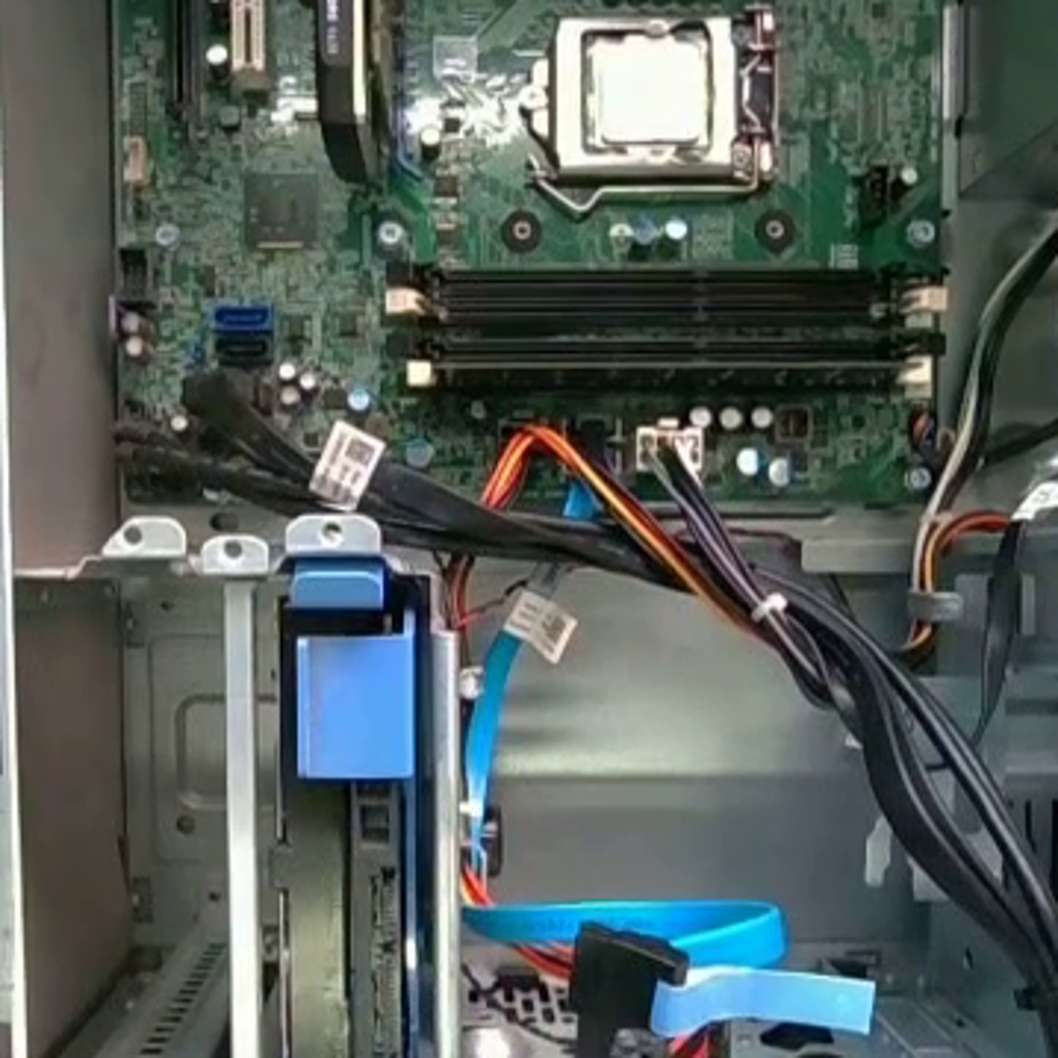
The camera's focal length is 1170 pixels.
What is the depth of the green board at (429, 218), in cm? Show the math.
Physical size ≈ 24.2 cm
Endpoints: (119, 218), (938, 218)
Apparent size = 938 − 119 = 819 px
Depth = focal length × physical size / apparent size = 1170 × 24.2 / 819 = 34.6 cm
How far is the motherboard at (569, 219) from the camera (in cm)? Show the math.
Physical size ≈ 24.3 cm
Endpoints: (119, 219), (941, 219)
Apparent size = 941 − 119 = 822 px
Depth = focal length × physical size / apparent size = 1170 × 24.3 / 822 = 34.6 cm
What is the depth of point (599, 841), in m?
0.373
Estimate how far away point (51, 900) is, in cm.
27.9
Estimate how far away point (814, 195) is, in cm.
34.2
